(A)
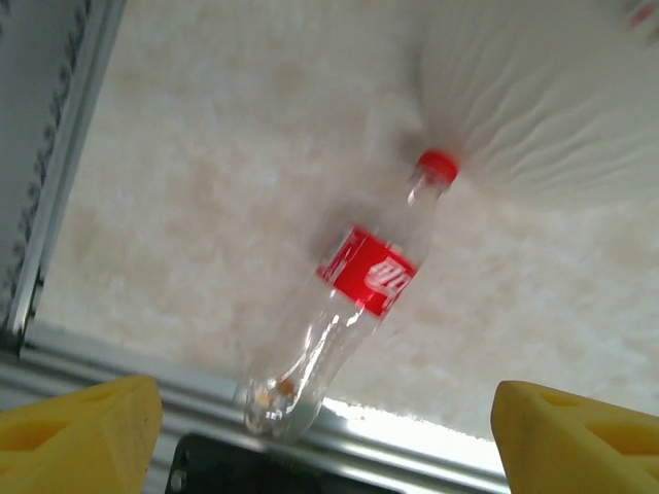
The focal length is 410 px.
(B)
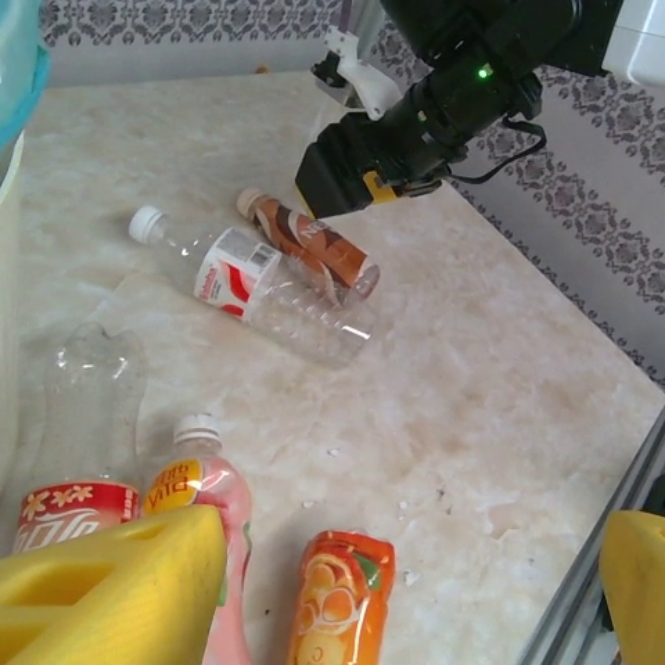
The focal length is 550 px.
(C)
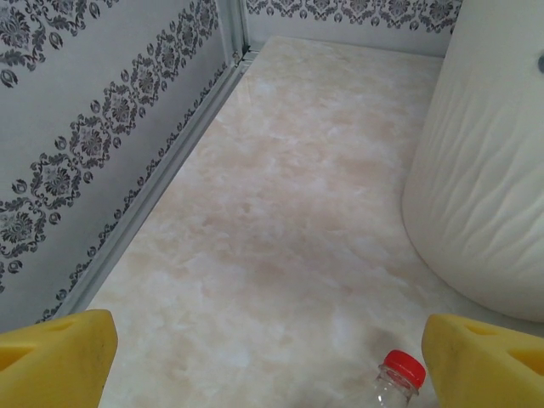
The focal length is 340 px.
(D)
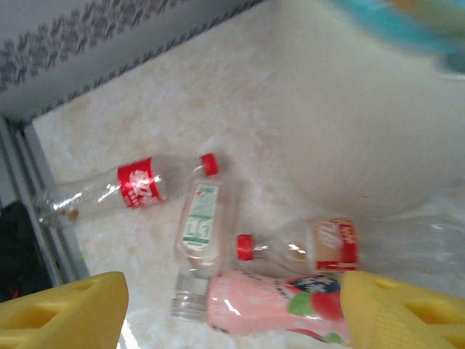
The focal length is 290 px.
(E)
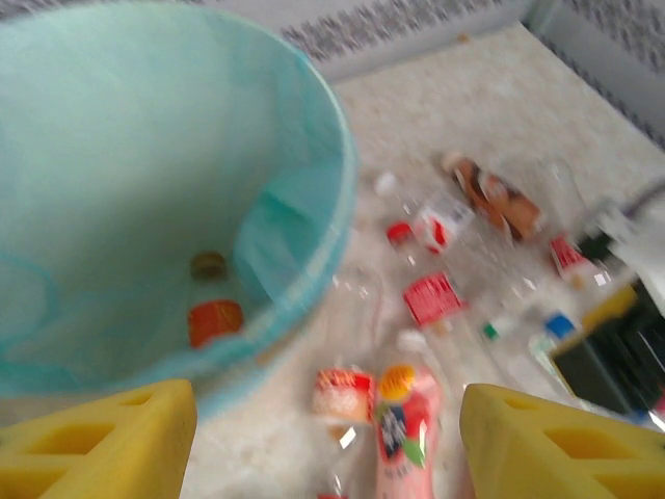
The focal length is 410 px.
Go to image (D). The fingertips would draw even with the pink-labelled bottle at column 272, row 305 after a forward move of 0.120 m.
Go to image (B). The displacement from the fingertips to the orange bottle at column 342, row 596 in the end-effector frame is 0.043 m left, 0.218 m down and 0.161 m forward.
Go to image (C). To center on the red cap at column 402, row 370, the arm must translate right.
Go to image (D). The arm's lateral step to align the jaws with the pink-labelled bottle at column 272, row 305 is 0.038 m right.
